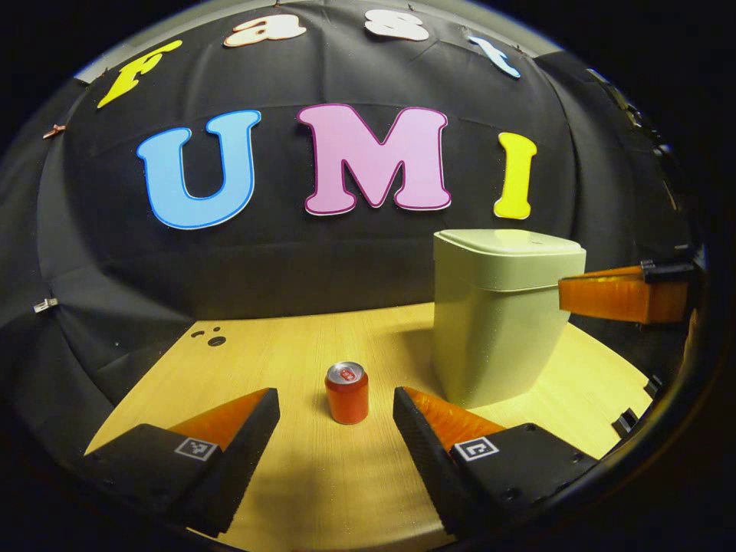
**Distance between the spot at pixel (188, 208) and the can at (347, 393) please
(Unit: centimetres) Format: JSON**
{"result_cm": 56.8}

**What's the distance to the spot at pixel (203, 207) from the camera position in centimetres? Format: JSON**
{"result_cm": 46.5}

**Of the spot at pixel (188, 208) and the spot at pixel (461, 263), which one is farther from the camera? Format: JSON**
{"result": "spot at pixel (188, 208)"}

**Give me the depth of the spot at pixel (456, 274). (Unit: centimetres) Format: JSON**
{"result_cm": 32.0}

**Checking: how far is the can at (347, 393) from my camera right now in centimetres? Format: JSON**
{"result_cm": 29.2}

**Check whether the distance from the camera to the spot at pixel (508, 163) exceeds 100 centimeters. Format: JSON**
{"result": false}

